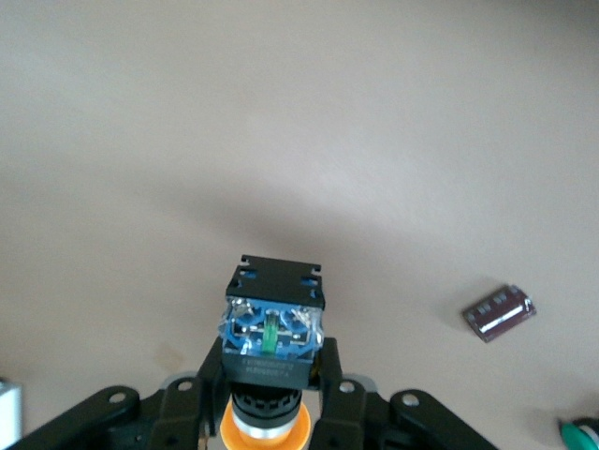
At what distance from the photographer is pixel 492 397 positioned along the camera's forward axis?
0.340 meters

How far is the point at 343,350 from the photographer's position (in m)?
0.347

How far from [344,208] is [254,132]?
10.9 centimetres

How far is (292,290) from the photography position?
141 millimetres

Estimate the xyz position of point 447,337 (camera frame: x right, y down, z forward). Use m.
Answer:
(0.137, 0.104, 0.338)

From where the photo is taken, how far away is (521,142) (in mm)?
317

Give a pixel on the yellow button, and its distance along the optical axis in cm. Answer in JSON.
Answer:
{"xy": [272, 328], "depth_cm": 13.1}

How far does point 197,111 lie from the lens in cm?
33.6

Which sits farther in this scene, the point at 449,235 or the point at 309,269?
the point at 449,235

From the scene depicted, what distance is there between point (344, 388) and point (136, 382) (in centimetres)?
32.9

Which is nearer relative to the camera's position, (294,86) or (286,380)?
(286,380)

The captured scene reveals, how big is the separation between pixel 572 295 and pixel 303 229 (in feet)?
0.826

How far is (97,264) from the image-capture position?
1.176 ft

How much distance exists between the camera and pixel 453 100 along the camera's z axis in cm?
31.8

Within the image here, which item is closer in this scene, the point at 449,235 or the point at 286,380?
the point at 286,380

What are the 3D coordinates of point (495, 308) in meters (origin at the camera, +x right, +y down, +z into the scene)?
(0.169, 0.072, 0.313)

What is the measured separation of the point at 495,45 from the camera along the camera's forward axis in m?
0.312

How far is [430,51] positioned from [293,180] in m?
0.165
